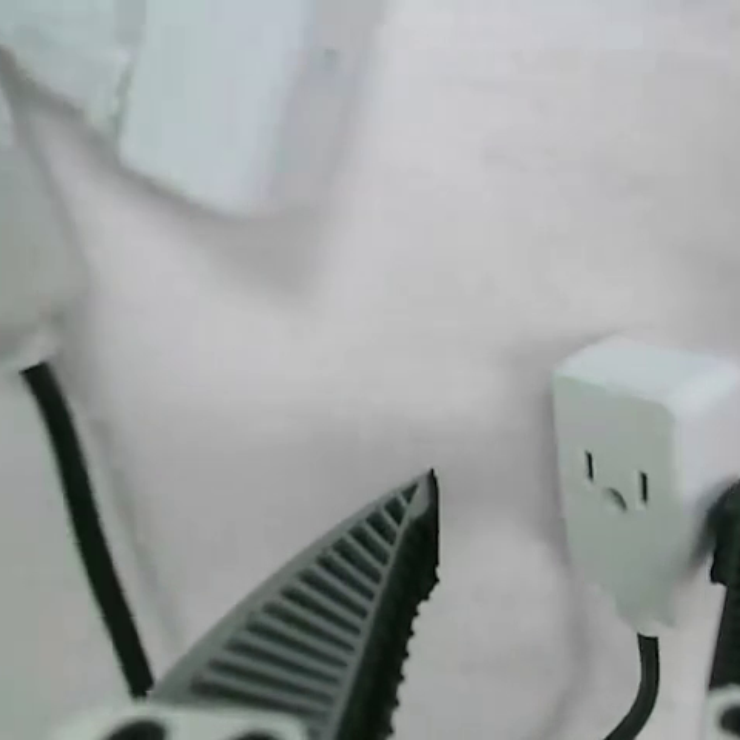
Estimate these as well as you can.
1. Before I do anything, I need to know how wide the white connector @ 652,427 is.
around 29 millimetres
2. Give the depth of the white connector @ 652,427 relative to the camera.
around 111 millimetres
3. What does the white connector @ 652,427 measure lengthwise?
around 53 millimetres
